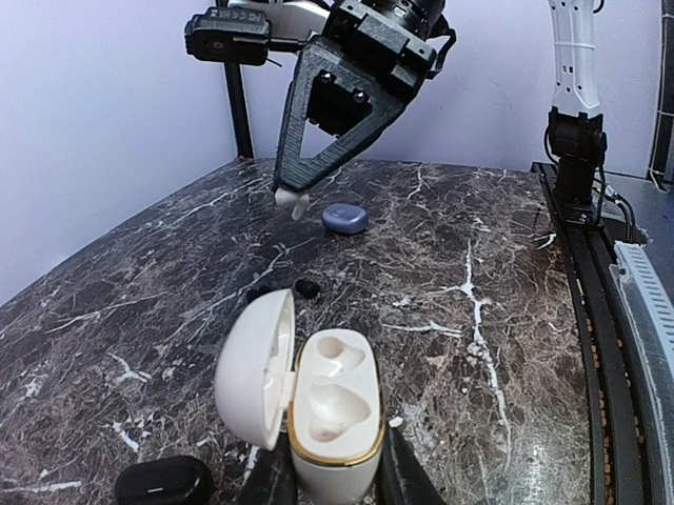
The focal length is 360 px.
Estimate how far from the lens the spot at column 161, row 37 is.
around 626 millimetres
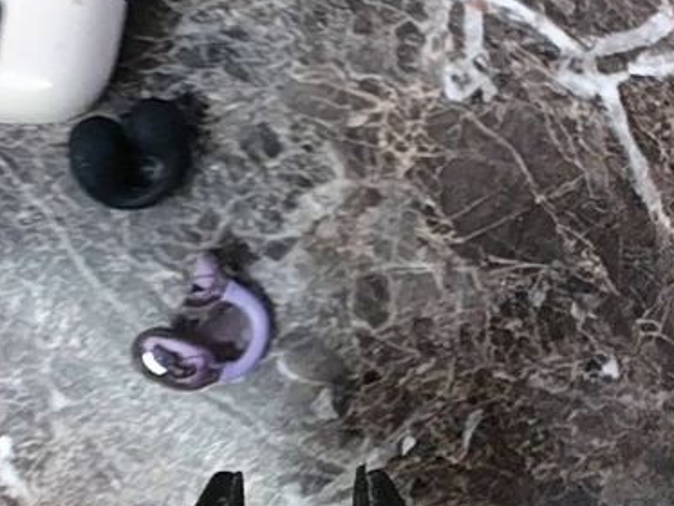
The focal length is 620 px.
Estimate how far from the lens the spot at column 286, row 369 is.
around 129 millimetres
